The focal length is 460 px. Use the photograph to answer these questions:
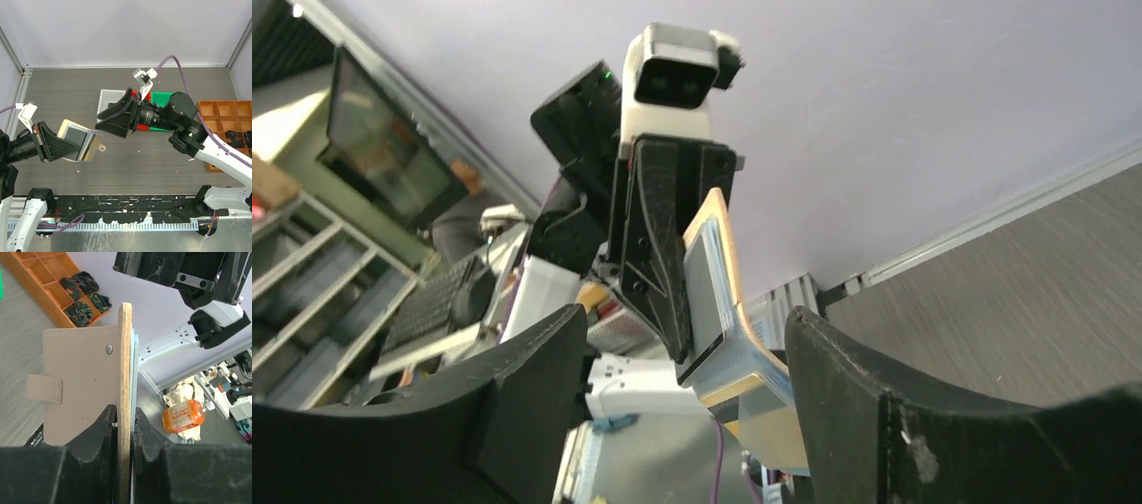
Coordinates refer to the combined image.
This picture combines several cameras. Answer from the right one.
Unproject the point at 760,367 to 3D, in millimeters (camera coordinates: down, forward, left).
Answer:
(47, 193, -29)

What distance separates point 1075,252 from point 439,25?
0.851 m

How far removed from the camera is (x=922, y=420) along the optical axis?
2.37 inches

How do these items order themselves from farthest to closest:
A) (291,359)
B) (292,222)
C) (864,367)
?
1. (292,222)
2. (291,359)
3. (864,367)

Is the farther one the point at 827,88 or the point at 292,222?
the point at 292,222

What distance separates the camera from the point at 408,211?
28.52 inches

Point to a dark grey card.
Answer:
(703,295)

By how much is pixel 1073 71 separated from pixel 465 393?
79.4 centimetres

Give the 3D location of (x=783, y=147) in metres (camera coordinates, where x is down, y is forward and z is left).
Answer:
(-0.165, 0.681, -0.140)

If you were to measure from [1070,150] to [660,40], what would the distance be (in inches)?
27.84

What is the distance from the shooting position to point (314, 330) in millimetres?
3230

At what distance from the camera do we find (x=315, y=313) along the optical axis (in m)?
3.272

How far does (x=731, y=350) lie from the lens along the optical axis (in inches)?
7.89

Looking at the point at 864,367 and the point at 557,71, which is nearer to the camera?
the point at 864,367

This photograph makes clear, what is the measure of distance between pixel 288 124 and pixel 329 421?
5.165m

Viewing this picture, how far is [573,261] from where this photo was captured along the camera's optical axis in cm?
38.4

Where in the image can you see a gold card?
[730, 387]

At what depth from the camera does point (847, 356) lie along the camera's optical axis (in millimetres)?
96

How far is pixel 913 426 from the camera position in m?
0.063
